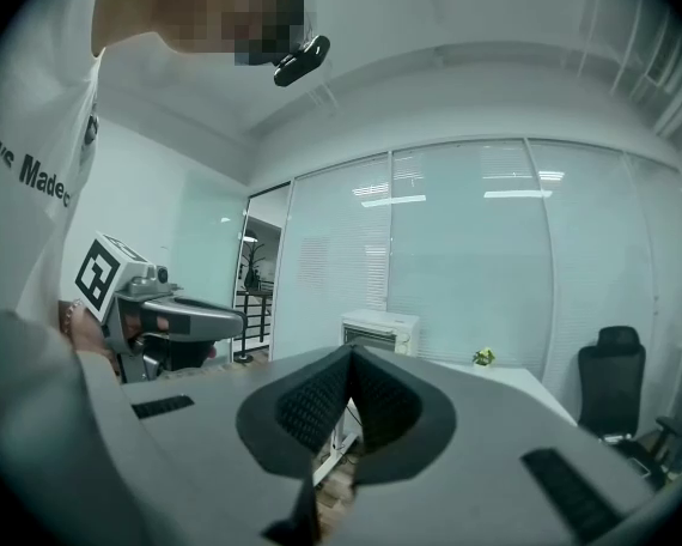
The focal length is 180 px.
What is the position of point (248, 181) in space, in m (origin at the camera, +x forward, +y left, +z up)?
(2.241, 1.334, 1.278)

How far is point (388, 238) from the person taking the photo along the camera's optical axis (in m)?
1.201

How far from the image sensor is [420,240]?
3.576 feet

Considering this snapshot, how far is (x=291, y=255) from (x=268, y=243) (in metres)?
0.891

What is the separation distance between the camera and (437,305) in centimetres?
101.0

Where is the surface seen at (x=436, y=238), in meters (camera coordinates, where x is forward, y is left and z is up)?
(1.041, -0.601, 0.212)

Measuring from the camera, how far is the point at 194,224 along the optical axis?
1725 mm

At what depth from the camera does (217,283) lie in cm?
200.1

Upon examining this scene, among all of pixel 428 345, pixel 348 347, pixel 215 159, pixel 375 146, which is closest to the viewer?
pixel 348 347

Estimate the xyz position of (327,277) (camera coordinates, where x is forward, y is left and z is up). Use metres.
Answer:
(1.428, 0.109, -0.034)

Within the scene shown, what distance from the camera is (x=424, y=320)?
1.041m

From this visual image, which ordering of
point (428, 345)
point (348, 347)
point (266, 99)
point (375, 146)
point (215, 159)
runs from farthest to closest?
point (215, 159) > point (266, 99) > point (375, 146) > point (428, 345) > point (348, 347)

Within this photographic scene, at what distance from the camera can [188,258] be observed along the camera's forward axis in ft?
5.598

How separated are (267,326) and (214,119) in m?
3.084

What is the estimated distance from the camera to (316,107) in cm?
172.7

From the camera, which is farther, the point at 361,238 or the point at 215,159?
the point at 215,159

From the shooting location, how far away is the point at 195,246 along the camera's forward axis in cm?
176.5

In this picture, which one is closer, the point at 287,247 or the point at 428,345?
the point at 428,345

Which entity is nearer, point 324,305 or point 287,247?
point 324,305

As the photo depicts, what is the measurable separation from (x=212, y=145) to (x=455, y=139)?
2704mm

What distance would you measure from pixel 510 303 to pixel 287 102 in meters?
2.906

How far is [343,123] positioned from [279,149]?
966 mm

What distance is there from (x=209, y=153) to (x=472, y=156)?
2.799 metres
